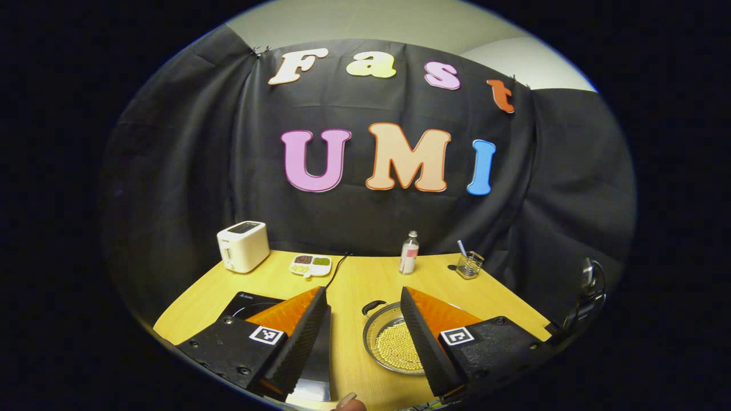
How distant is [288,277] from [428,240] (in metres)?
0.614

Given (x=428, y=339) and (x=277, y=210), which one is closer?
(x=428, y=339)

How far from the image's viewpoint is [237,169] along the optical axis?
693mm

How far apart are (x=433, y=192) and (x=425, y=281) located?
0.413 m

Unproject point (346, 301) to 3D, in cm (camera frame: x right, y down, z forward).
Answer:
(-5.5, 30.7, 47.3)

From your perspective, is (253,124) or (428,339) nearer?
(428,339)

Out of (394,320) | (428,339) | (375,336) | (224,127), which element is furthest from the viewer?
(224,127)

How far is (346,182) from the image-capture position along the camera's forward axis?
28.84 inches

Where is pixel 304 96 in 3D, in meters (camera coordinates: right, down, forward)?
(-0.274, -0.580, 0.646)

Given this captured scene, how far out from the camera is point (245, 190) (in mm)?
726

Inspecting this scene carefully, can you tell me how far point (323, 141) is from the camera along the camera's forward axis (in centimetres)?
69.2

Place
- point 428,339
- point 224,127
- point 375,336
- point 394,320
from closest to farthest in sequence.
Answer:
point 428,339 < point 375,336 < point 394,320 < point 224,127

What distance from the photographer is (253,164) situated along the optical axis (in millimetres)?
710

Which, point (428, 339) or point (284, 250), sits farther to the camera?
point (284, 250)

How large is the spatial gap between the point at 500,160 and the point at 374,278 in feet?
2.773

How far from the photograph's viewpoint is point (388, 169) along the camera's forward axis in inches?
27.86

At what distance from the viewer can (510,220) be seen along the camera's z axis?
2.483 ft

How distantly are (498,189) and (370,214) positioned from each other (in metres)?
0.644

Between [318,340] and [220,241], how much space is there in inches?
19.27

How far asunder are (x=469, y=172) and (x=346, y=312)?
2.548ft

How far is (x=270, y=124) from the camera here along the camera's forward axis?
2.212 feet

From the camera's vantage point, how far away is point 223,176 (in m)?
0.664

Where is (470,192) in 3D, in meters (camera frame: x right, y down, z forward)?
(0.475, -0.087, 0.728)
